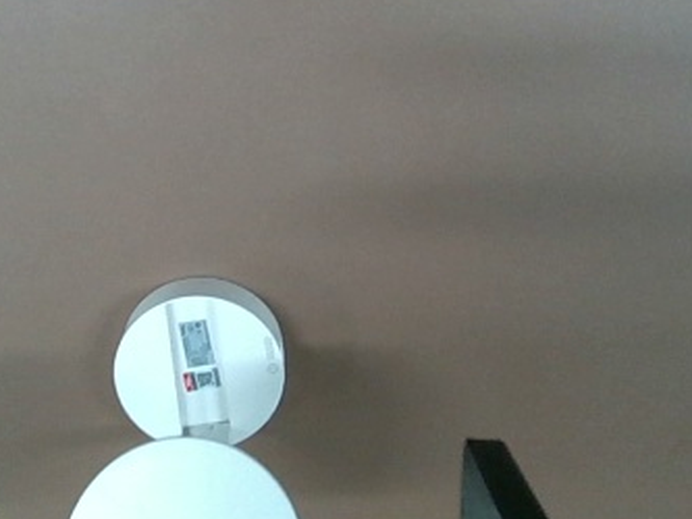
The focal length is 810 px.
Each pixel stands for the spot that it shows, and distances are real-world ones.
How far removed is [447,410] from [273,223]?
0.646ft

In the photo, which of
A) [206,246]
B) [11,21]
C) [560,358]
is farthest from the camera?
[560,358]

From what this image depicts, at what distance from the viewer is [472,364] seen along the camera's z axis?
616 mm

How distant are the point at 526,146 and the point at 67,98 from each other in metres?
0.32

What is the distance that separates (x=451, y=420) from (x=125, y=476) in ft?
0.98

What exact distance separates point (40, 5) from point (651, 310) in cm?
48.3

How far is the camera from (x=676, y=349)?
0.63 m

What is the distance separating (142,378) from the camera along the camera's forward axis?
1.834 feet

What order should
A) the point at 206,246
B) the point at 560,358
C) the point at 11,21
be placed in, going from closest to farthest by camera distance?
the point at 11,21 → the point at 206,246 → the point at 560,358

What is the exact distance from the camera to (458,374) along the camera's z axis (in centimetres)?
61.7

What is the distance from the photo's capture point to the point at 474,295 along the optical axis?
59.8 cm

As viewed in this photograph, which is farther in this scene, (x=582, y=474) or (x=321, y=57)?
(x=582, y=474)

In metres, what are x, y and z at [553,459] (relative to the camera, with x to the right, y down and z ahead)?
(0.158, 0.152, 0.650)

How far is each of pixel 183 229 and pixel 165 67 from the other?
11.3 centimetres

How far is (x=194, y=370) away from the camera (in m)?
0.57

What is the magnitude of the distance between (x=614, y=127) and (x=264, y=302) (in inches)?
10.75

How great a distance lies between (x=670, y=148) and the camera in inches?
22.76

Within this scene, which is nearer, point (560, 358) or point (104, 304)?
point (104, 304)

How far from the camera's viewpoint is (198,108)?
0.53 meters

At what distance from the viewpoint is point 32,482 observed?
61.1 centimetres

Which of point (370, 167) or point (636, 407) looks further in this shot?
point (636, 407)

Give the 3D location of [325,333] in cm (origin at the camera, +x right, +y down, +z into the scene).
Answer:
(-1.6, 5.3, 59.5)

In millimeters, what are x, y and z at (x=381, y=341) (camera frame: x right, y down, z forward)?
(25, 59, 602)
